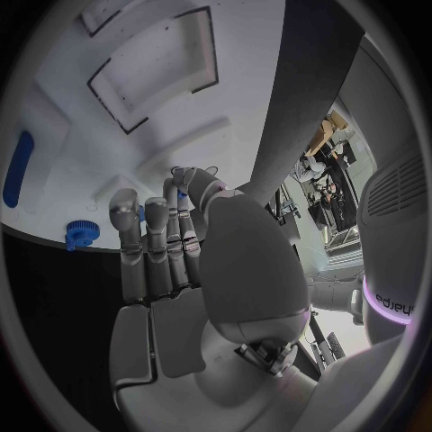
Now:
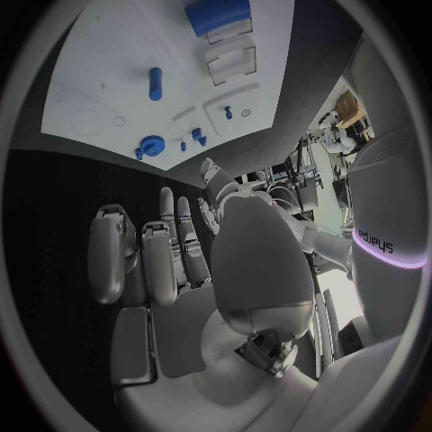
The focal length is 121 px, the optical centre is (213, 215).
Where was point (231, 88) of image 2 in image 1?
[175, 133]
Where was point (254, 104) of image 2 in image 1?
[222, 156]
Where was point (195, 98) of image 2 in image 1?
[113, 163]
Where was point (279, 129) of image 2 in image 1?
[258, 181]
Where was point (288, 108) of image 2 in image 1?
[271, 153]
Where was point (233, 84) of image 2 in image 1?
[176, 123]
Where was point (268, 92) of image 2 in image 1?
[244, 131]
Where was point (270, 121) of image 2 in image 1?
[248, 174]
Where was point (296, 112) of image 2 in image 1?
[280, 155]
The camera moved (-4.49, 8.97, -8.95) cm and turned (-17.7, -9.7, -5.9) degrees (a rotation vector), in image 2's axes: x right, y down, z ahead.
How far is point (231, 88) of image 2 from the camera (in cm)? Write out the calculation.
Match in image 1: (175, 133)
Lens distortion: too large to triangulate
Estimated depth: about 17.0 cm
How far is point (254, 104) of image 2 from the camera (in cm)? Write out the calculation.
Match in image 1: (222, 156)
Lens distortion: too large to triangulate
Estimated depth: about 20.8 cm
